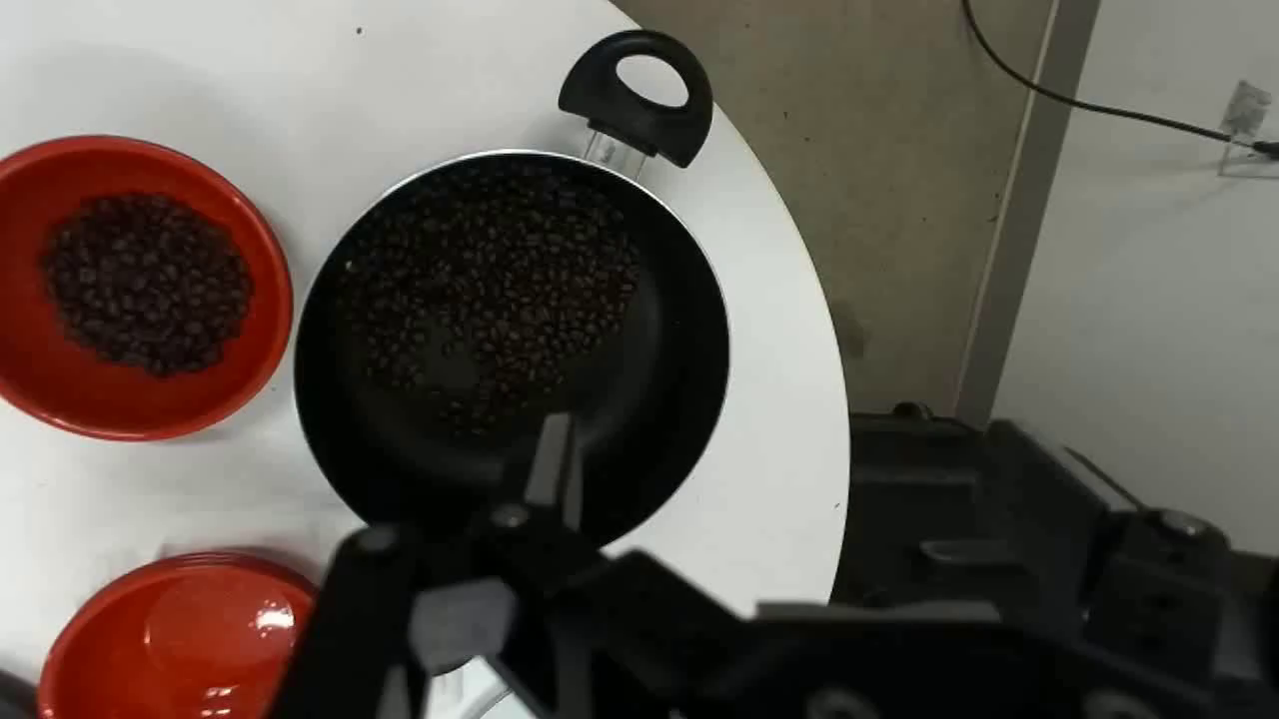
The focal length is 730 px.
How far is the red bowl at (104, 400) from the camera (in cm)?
39.3
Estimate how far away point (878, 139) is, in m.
1.416
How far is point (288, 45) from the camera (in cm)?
42.2
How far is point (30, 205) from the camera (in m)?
0.384
